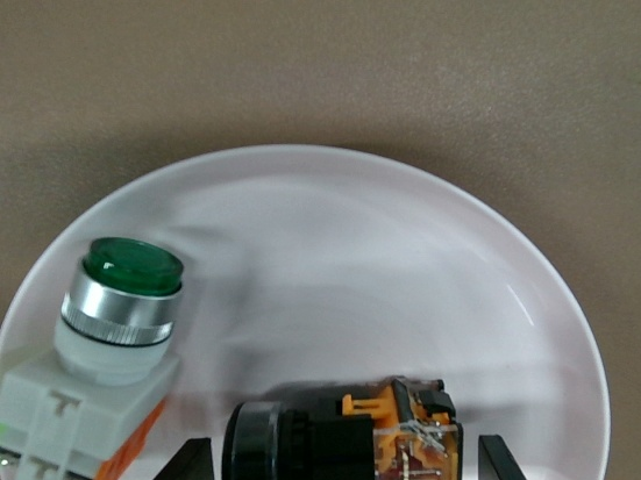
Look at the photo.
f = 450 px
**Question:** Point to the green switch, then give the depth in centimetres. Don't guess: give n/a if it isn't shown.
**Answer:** (98, 348), 11.1 cm

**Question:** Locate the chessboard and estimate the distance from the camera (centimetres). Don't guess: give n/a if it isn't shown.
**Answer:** n/a

